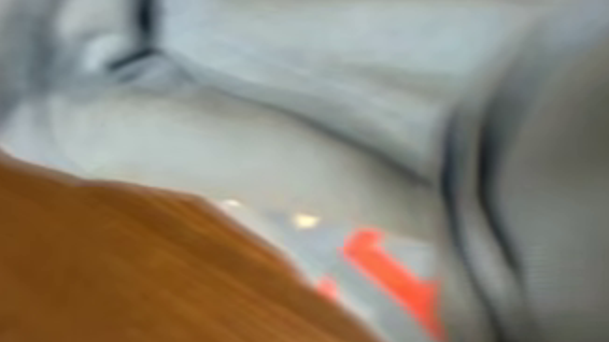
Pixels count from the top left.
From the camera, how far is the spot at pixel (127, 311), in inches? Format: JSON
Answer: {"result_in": 9.4}
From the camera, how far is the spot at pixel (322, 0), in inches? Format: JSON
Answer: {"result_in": 5.6}
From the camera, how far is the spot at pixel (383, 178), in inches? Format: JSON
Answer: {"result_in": 5.0}
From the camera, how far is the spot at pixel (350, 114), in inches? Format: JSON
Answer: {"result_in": 5.4}
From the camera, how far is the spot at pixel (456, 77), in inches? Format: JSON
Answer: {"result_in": 5.1}
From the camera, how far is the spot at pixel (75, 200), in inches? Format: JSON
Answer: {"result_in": 10.0}
